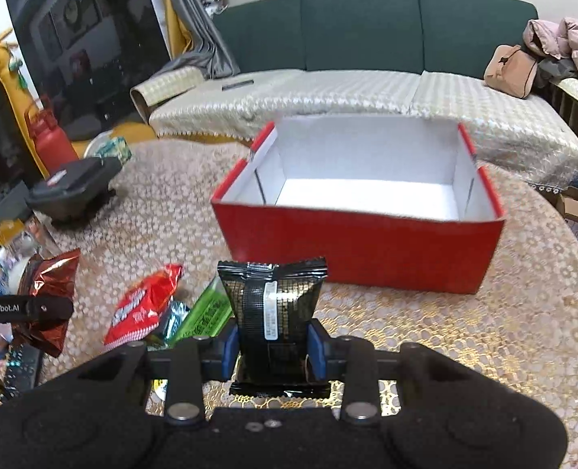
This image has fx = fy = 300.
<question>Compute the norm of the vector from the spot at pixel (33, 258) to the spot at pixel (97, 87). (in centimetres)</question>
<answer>202.7 cm</answer>
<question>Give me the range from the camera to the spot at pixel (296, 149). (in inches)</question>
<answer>17.7 in</answer>
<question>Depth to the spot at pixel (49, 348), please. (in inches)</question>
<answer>6.7 in</answer>
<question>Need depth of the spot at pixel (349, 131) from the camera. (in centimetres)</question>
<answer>40.9 cm</answer>
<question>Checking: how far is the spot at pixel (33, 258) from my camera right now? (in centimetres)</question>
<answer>18.7 cm</answer>
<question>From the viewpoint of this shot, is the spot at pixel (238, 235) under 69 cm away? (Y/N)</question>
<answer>Y</answer>
